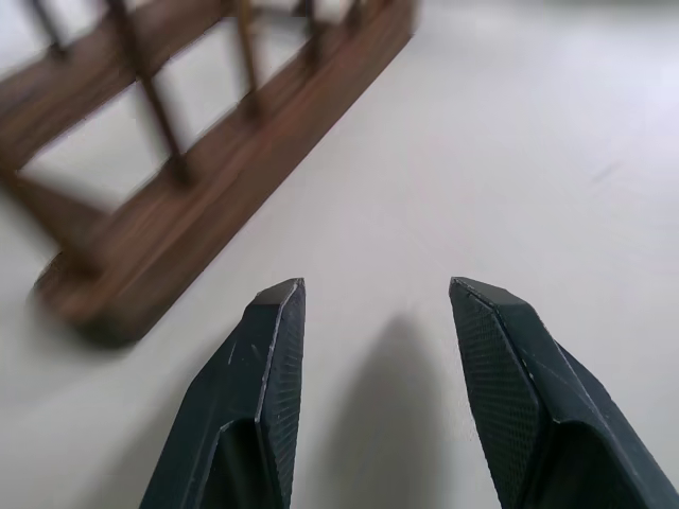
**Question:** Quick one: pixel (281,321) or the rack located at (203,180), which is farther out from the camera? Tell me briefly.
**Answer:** Farther: the rack located at (203,180)

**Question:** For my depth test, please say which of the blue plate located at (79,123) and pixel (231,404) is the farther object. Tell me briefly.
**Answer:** No blue plate in view, so I can't say.

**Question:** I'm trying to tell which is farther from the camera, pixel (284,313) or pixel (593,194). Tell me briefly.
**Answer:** Pixel (593,194), by depth.

